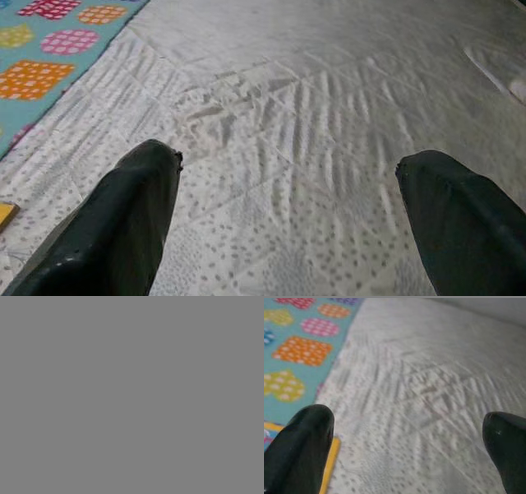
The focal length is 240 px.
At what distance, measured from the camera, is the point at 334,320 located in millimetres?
896

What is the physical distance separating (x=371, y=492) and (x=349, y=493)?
3.8 cm

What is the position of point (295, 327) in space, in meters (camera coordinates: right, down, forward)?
(-0.329, -0.225, 0.784)

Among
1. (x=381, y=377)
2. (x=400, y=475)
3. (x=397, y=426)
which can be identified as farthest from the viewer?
(x=381, y=377)

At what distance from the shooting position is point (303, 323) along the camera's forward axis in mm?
818

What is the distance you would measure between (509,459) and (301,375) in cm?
60.0

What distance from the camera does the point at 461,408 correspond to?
0.67 metres

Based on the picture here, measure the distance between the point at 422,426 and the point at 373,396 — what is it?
0.15 metres

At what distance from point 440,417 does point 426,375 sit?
0.626 ft

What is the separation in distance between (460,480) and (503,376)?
1.829ft

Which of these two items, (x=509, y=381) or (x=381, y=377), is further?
(x=509, y=381)

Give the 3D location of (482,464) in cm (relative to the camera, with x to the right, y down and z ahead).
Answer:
(19.5, 15.4, 52.2)

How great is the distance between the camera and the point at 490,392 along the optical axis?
2.534ft

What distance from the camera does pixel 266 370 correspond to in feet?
1.93

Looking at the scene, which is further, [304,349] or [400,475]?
[304,349]

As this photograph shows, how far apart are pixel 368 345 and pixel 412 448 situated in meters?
0.43

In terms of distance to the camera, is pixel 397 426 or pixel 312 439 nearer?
pixel 312 439

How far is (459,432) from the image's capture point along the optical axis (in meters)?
0.59

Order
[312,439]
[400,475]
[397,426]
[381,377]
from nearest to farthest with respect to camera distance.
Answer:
[312,439], [400,475], [397,426], [381,377]

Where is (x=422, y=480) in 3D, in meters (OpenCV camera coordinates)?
(0.053, 0.165, 0.455)

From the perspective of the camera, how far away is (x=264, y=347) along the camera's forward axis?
662 millimetres

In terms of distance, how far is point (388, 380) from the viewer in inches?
27.06

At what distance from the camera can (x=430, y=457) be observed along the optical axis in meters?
0.50
